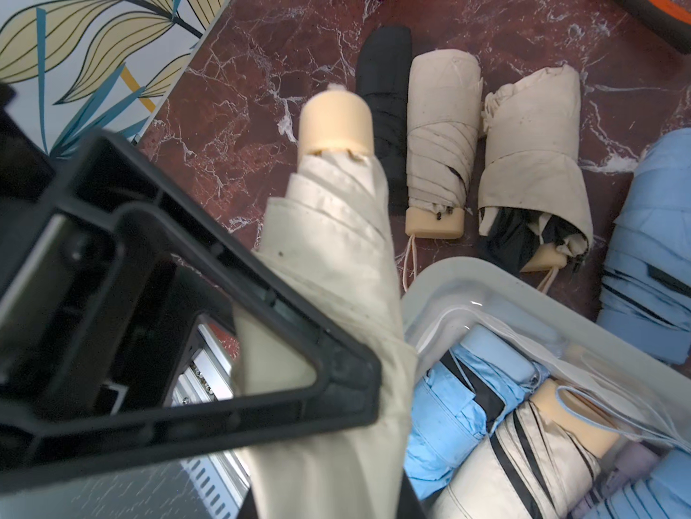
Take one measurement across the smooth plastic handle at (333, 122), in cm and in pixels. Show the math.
True size ≈ 2.2 cm
Edges: (299, 124), (371, 120)
Size in pixels = √((371 - 299)² + (124 - 120)²) = 72 px
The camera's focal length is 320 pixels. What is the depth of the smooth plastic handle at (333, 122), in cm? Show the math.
Depth = focal length · true size / size in pixels = 320 · 2.2 / 72 = 9.8 cm
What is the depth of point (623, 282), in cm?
24.2
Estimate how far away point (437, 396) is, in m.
0.260
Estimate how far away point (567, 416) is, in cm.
23.4
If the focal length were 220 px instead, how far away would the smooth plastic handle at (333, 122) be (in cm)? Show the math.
Depth = focal length · true size / size in pixels = 220 · 2.2 / 72 = 6.7 cm
